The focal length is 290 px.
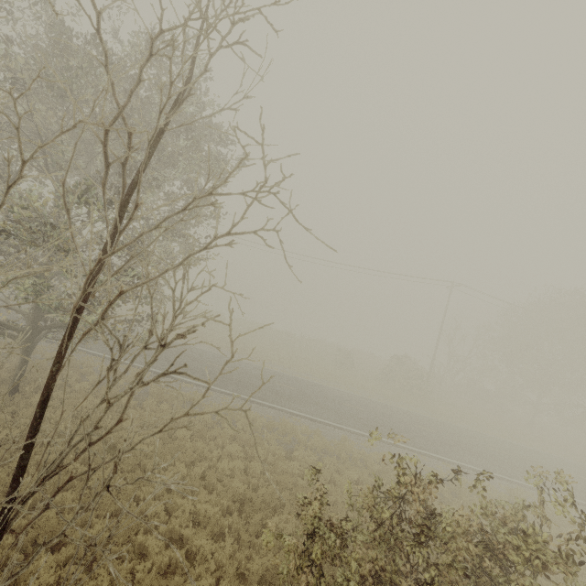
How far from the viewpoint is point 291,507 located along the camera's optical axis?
9.59m

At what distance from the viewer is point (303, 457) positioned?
42.8 feet

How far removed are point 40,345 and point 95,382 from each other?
5.50 meters

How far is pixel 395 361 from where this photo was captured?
31641 millimetres

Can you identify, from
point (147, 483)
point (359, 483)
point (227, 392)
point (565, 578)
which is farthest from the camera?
point (227, 392)

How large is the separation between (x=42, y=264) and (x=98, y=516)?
9010mm

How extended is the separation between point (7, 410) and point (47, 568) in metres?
7.03

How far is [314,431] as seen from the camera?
580 inches

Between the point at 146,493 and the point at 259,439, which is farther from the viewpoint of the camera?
the point at 259,439

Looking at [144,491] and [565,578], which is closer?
[565,578]

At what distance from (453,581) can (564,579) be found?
1.80m

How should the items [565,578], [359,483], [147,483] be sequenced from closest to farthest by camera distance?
[565,578] < [147,483] < [359,483]

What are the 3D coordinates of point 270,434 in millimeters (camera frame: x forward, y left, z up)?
(14109, 1080, -6812)

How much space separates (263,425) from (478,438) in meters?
16.9

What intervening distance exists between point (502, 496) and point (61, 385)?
67.3 ft

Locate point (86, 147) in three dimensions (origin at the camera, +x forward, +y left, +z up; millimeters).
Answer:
(11242, 7922, 5568)

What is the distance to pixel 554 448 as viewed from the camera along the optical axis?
25.1 metres

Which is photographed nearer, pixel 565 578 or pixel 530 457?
pixel 565 578

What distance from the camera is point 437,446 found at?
1777 cm

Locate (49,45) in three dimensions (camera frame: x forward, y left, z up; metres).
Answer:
(9.93, 8.24, 8.39)

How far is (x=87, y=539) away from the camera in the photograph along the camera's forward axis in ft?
22.8

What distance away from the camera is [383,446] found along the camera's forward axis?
53.1 feet
